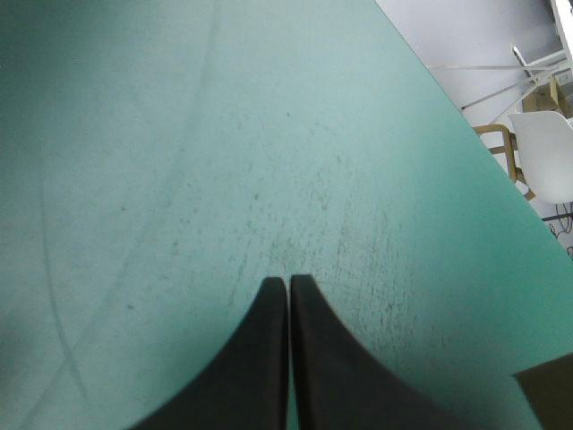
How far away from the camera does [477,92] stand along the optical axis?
3.358 metres

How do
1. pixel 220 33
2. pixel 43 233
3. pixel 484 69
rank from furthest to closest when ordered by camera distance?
pixel 484 69 → pixel 220 33 → pixel 43 233

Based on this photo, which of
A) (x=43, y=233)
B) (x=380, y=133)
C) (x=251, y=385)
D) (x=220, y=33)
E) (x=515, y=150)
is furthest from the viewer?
(x=515, y=150)

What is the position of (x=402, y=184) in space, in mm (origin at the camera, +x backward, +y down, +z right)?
(-476, -9, 128)

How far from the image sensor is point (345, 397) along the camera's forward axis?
0.065m

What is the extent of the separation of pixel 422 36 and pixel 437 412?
3024mm

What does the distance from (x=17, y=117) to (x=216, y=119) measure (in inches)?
4.88

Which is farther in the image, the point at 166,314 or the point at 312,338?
the point at 166,314

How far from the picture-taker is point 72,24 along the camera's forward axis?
25.0 cm

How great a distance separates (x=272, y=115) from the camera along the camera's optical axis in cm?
35.3

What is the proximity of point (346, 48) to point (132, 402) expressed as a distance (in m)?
0.384

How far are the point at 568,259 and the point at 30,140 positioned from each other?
954 mm

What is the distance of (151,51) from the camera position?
28.5 cm

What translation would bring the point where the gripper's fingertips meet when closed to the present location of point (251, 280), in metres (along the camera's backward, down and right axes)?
(-0.171, 0.027, -0.023)

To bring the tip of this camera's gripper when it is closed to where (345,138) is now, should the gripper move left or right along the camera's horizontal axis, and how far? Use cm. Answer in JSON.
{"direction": "right", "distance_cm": 5.7}

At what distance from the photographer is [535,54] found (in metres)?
4.425

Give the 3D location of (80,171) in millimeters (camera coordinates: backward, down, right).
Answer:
(-231, -11, -105)

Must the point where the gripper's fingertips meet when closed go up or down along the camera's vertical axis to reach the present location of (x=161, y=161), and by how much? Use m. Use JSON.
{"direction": "up", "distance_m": 0.050}

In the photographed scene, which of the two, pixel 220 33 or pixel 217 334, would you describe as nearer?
pixel 217 334

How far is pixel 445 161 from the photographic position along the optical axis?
573 millimetres

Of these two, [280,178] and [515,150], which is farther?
[515,150]

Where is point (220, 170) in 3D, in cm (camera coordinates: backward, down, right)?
(-29.8, -1.5, -4.2)

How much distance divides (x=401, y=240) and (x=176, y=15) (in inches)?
11.41

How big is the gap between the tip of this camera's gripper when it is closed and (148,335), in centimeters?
14.0

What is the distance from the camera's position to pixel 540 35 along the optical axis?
465.3 cm

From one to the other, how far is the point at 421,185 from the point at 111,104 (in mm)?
361

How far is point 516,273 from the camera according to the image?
64.3 centimetres
